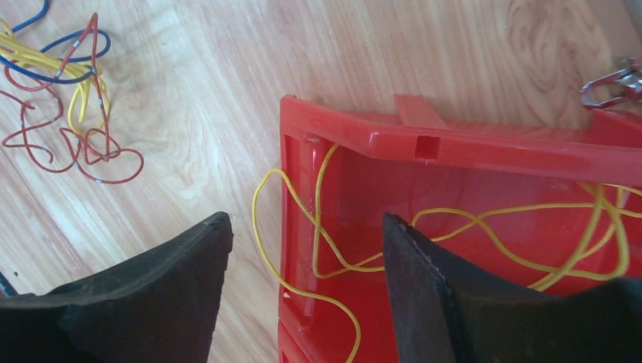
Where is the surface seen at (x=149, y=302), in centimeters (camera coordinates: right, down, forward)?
(-3.8, 2.6, 8.0)

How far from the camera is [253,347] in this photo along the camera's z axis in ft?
0.830

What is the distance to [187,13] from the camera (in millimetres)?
177

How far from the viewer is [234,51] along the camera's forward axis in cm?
18.1

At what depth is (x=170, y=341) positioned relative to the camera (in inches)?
3.56

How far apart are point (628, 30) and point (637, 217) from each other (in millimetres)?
81

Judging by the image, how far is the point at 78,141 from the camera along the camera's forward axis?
21.0cm

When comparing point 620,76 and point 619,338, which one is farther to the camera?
point 620,76

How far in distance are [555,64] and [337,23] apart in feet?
0.331

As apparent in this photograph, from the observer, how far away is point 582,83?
0.166m

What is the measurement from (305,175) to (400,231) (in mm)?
51

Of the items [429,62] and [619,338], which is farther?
[429,62]

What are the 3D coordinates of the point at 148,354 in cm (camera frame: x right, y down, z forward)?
(-3.8, 3.8, 7.9)

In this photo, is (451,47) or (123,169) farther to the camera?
(123,169)

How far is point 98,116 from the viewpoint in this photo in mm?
203

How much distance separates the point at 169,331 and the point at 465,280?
0.071 metres

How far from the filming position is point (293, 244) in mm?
175
